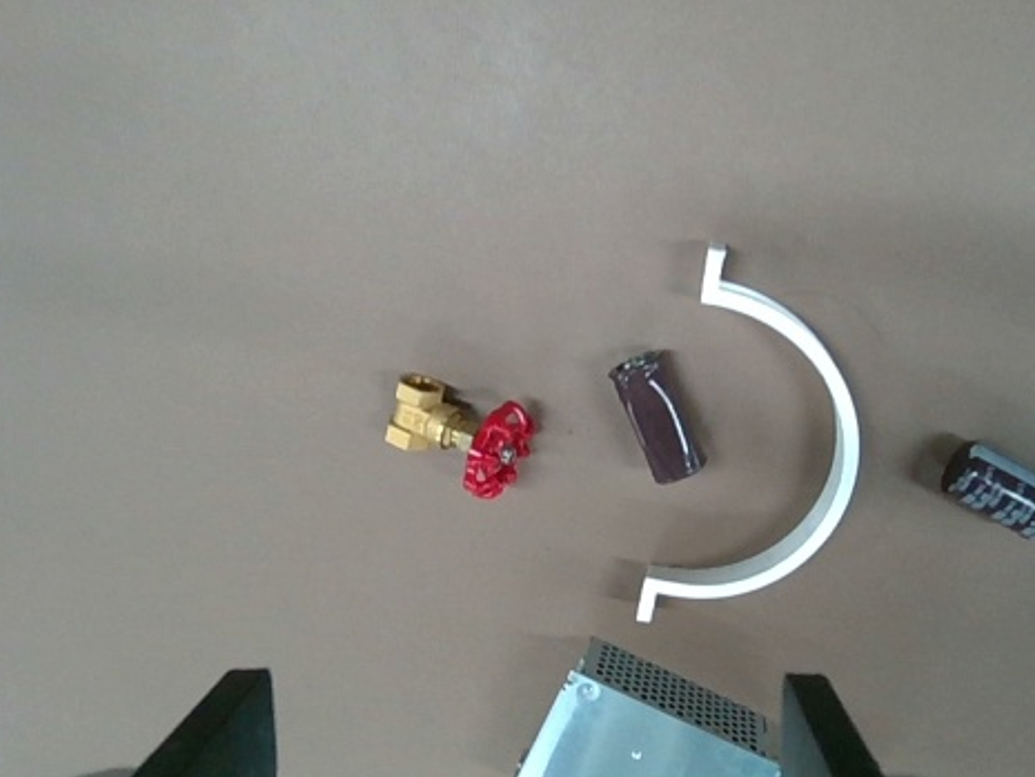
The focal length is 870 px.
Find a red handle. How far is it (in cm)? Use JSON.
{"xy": [501, 439], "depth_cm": 42.5}
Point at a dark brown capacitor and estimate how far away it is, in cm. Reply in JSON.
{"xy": [642, 379], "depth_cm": 42.4}
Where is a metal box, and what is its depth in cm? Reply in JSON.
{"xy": [646, 764], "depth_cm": 46.1}
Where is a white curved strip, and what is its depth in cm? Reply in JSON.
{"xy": [700, 584], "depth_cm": 44.7}
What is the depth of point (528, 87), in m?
0.42
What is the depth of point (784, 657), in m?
0.47
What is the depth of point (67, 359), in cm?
49.3
